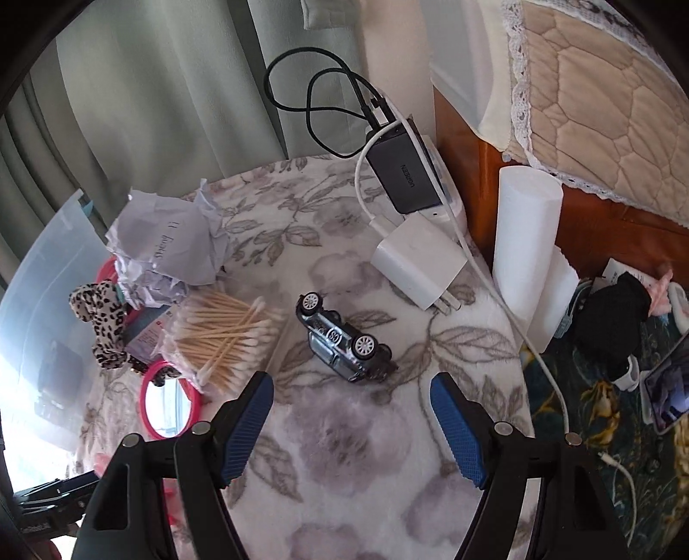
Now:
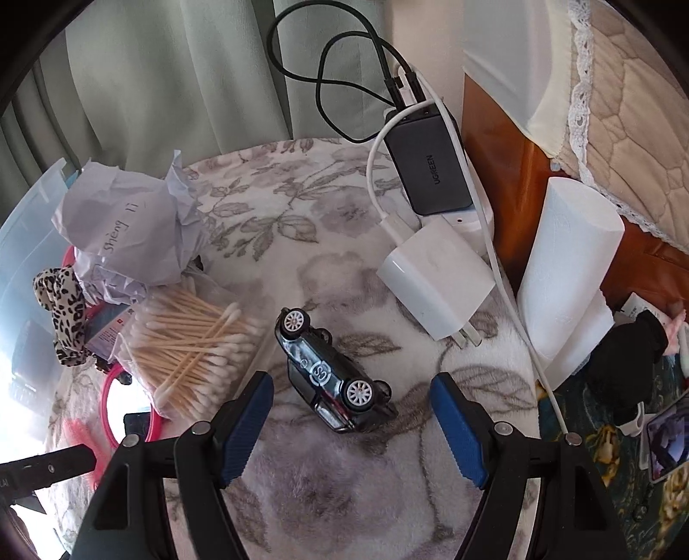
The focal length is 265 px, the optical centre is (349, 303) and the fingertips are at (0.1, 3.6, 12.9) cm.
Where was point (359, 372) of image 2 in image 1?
[364, 333]
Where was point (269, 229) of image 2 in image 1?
[279, 239]
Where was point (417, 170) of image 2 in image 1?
[395, 178]
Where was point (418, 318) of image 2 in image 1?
[407, 293]
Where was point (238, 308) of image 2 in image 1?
[264, 301]
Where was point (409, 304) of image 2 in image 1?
[398, 283]
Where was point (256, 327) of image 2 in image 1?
[279, 314]
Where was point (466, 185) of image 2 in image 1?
[433, 186]
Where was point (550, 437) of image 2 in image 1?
[542, 398]
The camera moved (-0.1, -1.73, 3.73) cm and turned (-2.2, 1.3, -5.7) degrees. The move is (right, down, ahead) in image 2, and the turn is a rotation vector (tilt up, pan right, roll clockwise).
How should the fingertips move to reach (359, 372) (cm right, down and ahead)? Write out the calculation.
Match in image 1: (364, 333)
Lens distortion: small
Corrected for the turn = (364, 333) rotated by (2.2, -1.3, 5.7) degrees = (355, 324)
Disparity in y = 324 - 372 = -48 px
Pixels from centre = 324 - 303 = 21 px
Depth = (focal length · move down - pixels from centre · move ahead) / disparity = (265 · (-1.73) - 21 · 3.73) / (-48) = (-458.45 - 78.33) / (-48) = -536.78 / (-48) = 11.2 cm
Right of the camera = (x - centre x) · depth / focal length = (359 - 349) · 11.2 / 265 = 0.4 cm
Down from the camera = (y - centre y) · depth / focal length = (372 - 303) · 11.2 / 265 = 2.9 cm
Offset = (right, down, depth) - fingertips = (0.4, 2.9, 11.2) - (0.1, 3.6, 12.9) = (0.3, -0.7, -1.7) cm
Would the fingertips close on that exact spot? maybe
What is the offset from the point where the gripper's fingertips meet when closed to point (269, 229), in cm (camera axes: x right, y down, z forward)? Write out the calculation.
Match in image 1: (279, 239)
Lens distortion: too large to triangulate
Depth by eye ≈ 21.1 cm
Right of the camera ≈ -6.8 cm
Down from the camera ≈ -6.3 cm
Offset = (right, down, depth) - fingertips = (-6.8, -6.3, 21.1) - (0.1, 3.6, 12.9) = (-6.9, -9.9, 8.2) cm
Would the fingertips close on that exact spot? no
